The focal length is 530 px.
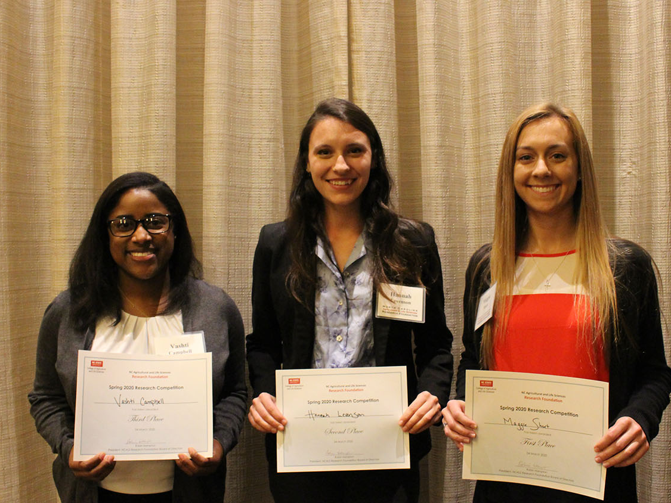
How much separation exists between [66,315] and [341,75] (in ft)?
3.96

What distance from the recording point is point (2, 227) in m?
1.91

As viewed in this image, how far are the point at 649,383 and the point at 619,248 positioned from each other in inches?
13.9

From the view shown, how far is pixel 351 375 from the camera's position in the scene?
1.38 metres

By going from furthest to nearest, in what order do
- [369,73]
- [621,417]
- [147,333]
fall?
[369,73]
[147,333]
[621,417]

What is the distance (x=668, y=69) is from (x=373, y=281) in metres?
1.32

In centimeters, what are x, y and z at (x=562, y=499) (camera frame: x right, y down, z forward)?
(56, 61, 129)

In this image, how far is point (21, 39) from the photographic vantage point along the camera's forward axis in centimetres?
200

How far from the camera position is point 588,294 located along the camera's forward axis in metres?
1.32

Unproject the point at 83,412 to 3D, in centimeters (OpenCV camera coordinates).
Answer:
(-62, 39, 133)

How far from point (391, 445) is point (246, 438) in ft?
2.41

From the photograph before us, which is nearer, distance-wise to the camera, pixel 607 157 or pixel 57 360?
pixel 57 360

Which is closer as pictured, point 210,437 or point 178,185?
point 210,437

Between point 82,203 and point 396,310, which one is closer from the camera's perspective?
point 396,310

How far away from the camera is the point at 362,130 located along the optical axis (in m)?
1.54

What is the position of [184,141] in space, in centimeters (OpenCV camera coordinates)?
(-58, -43, 208)

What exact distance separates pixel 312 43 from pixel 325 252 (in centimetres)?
93

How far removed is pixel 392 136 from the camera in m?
1.94

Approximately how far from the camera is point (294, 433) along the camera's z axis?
1.40m

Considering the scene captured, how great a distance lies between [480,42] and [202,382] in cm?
155

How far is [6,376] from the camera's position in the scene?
1.91 metres

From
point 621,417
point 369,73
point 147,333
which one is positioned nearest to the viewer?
point 621,417

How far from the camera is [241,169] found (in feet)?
6.46
